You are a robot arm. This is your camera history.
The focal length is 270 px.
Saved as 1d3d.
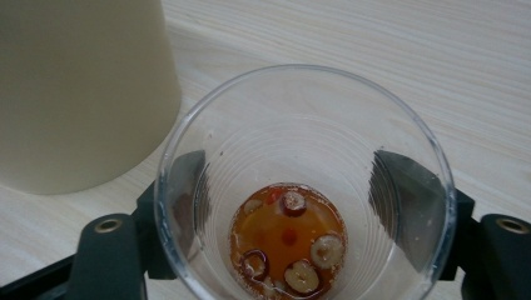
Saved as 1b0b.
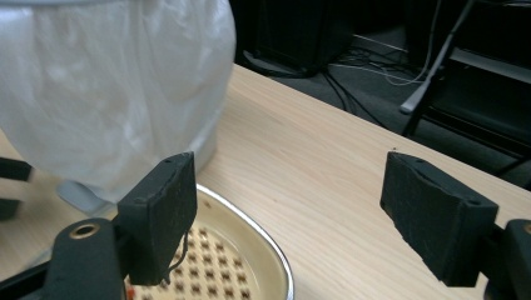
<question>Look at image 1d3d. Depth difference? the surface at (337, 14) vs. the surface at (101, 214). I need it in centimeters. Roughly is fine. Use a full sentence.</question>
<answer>Relative to the surface at (101, 214), the surface at (337, 14) is further back by 11 centimetres.</answer>
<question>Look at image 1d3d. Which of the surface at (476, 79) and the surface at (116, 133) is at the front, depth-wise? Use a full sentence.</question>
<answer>Between the surface at (476, 79) and the surface at (116, 133), the lens is nearest to the surface at (116, 133).</answer>
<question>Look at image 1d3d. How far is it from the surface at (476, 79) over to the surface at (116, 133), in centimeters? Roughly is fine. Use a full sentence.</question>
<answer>A straight line from the surface at (476, 79) to the surface at (116, 133) would be 26 centimetres long.</answer>
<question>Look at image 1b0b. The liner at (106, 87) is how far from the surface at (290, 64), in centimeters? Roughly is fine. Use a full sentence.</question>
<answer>As the crow flies, the surface at (290, 64) to the liner at (106, 87) is 180 centimetres.</answer>
